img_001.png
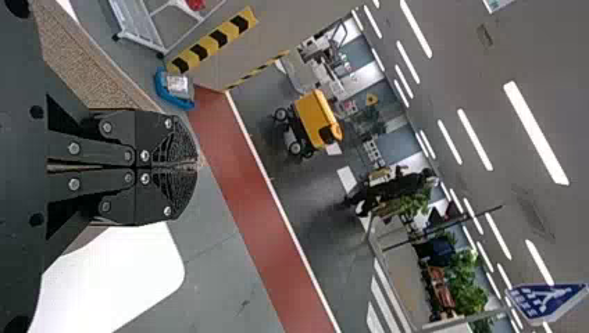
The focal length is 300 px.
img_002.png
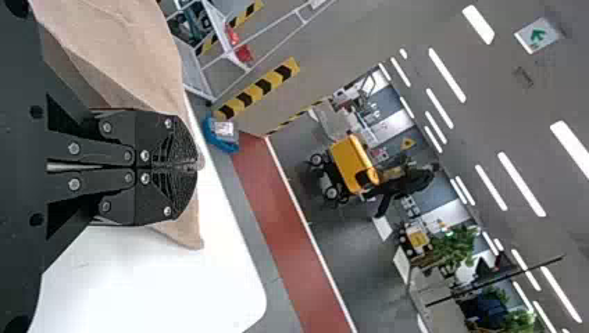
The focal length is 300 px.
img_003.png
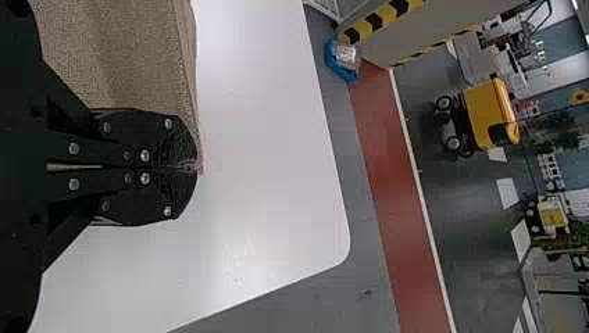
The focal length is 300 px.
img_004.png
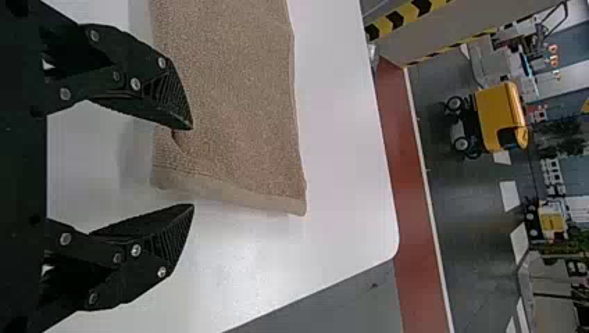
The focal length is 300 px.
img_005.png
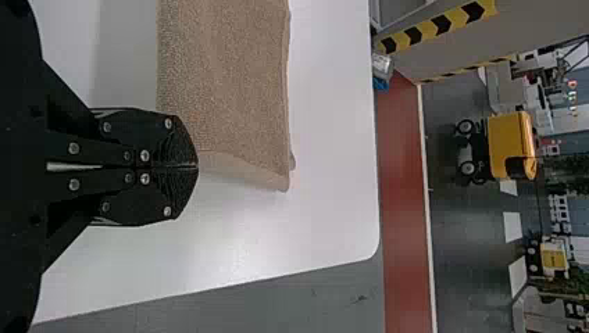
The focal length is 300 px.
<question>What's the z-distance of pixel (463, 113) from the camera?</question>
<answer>Around 428 cm</answer>
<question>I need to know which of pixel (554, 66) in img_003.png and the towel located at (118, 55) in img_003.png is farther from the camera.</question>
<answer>Pixel (554, 66) in img_003.png</answer>
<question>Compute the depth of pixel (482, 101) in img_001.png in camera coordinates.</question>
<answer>Around 446 cm</answer>
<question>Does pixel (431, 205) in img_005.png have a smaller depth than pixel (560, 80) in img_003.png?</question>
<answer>Yep</answer>
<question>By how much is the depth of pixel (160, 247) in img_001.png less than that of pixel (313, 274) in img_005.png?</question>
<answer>103 cm</answer>
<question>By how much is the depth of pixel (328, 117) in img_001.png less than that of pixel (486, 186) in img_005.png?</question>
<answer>82 cm</answer>
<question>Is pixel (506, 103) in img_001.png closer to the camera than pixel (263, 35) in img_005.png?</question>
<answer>Nope</answer>
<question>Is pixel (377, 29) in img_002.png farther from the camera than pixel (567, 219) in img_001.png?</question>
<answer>Nope</answer>
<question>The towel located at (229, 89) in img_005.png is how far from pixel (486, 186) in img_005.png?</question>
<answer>Around 554 cm</answer>
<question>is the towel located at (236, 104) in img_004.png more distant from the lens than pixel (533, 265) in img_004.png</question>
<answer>Nope</answer>
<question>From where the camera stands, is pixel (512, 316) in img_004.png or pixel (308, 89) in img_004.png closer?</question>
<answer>Pixel (308, 89) in img_004.png</answer>
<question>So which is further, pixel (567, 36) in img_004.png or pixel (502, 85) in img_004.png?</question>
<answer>Pixel (567, 36) in img_004.png</answer>
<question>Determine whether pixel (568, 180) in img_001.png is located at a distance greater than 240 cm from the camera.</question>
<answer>Yep</answer>
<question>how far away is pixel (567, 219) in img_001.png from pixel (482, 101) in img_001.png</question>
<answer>Around 189 cm</answer>
